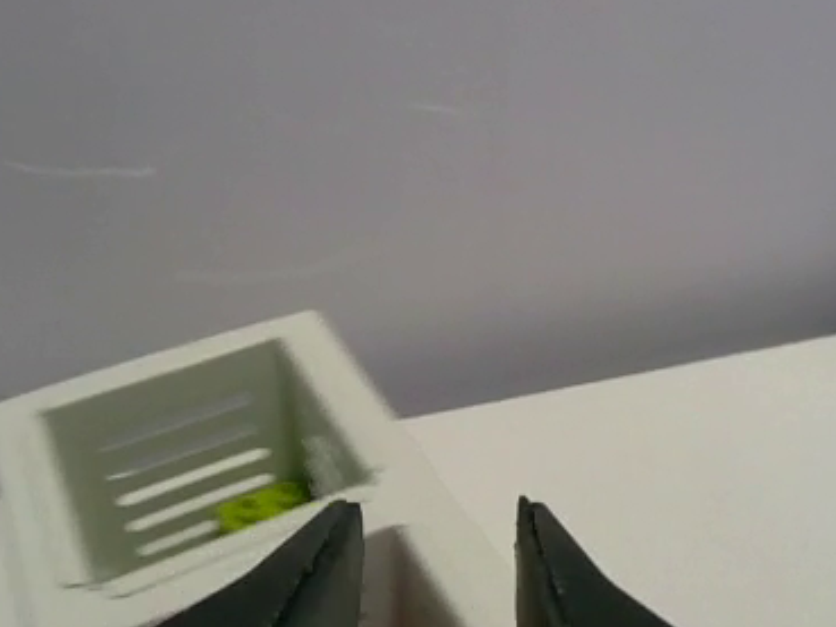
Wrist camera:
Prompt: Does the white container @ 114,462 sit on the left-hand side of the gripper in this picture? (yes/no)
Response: Yes

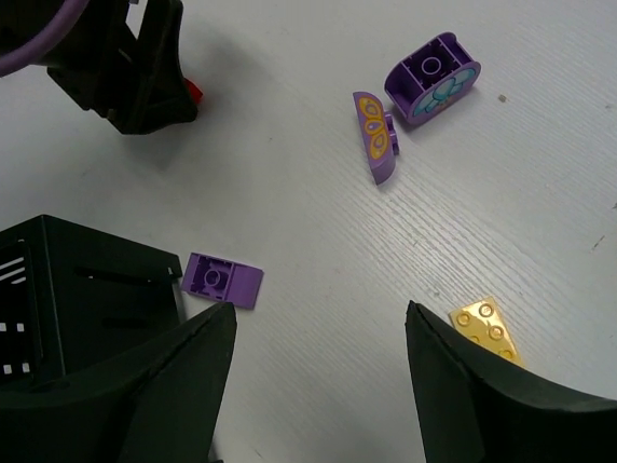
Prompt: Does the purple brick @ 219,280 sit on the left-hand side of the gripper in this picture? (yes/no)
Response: Yes

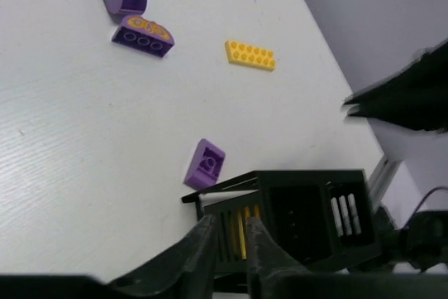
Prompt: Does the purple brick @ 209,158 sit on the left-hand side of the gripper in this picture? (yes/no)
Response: Yes

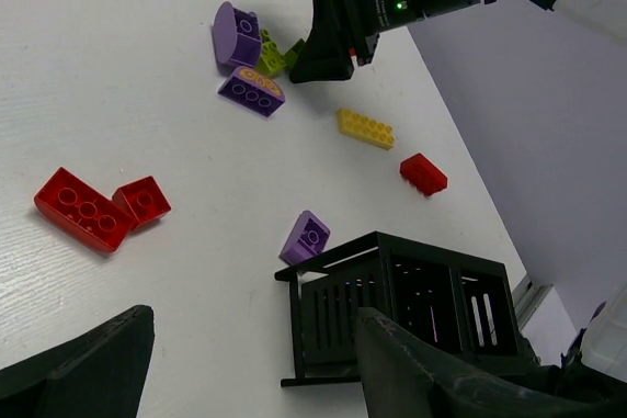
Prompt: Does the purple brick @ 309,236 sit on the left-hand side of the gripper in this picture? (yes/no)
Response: No

